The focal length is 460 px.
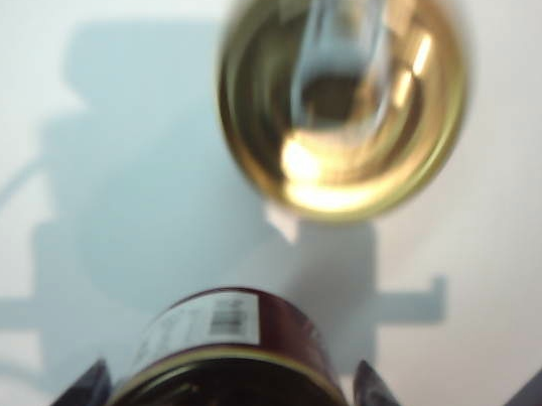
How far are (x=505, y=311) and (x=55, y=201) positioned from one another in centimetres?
17.7

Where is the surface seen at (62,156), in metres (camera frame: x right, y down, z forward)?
(-0.075, -0.017, 0.166)

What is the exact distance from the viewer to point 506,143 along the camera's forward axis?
169 millimetres

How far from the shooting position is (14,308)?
0.18m

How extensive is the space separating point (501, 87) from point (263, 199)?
96mm

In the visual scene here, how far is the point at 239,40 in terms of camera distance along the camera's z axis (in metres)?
0.09

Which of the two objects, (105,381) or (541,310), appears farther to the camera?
(541,310)

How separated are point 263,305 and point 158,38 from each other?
10.2cm

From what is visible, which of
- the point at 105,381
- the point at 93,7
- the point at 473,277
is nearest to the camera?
the point at 105,381

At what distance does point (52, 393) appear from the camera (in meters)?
0.18

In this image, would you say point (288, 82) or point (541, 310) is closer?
point (288, 82)

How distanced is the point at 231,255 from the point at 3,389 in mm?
104

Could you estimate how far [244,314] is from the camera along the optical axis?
10.2cm

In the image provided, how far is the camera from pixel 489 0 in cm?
16.0

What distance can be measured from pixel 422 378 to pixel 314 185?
0.12 m

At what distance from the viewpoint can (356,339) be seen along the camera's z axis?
0.18 metres

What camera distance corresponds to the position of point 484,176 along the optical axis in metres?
0.17

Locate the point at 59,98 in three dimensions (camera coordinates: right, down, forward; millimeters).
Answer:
(-74, -37, 163)

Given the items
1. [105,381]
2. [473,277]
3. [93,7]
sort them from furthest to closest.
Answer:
[473,277] > [93,7] > [105,381]

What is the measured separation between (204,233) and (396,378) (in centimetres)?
9.6

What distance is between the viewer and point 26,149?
16.6 centimetres

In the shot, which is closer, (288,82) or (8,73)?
(288,82)

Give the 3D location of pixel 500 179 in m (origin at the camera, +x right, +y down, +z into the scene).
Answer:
(0.086, -0.009, 0.172)
